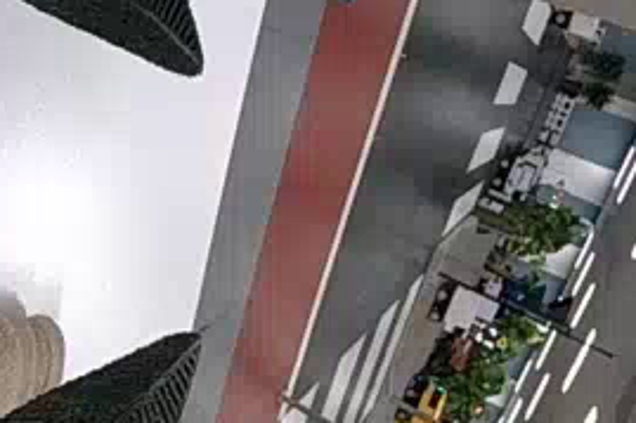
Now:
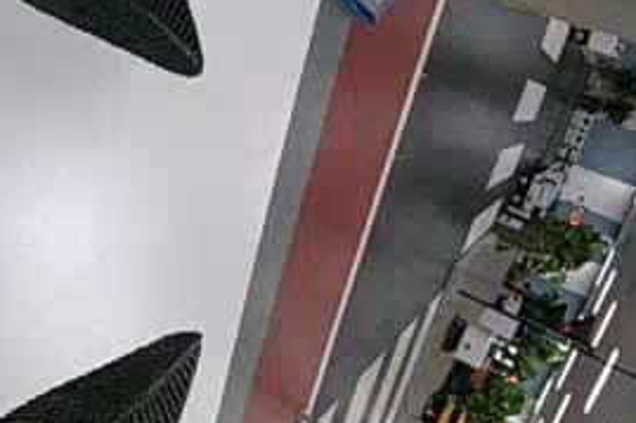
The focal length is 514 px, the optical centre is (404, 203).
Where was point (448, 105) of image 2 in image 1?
[428, 86]
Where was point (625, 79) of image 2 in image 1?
[605, 63]
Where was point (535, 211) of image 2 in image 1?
[516, 194]
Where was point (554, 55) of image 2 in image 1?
[535, 38]
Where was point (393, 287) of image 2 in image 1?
[374, 269]
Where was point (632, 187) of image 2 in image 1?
[611, 171]
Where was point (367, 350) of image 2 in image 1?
[348, 332]
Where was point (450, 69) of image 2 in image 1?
[430, 51]
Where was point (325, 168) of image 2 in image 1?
[302, 149]
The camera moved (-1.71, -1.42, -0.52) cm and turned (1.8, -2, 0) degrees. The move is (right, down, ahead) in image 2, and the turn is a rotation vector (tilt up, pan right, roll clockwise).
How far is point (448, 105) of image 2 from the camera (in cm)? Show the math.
Same point in image 1: (428, 86)
Lens distortion: small
Corrected for the turn = (428, 86) rotated by (-1.8, 2, 0) degrees = (446, 103)
Disparity in x = 446 − 448 = -2 px, too small to triangulate
Estimated depth ≈ 375.1 cm
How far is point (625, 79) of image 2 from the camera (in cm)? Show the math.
Same point in image 1: (605, 63)
Lens distortion: small
Corrected for the turn = (605, 63) rotated by (-1.8, 2, 0) degrees = (624, 78)
Disparity in x = 624 − 625 = -1 px, too small to triangulate
Estimated depth ≈ 1340.7 cm
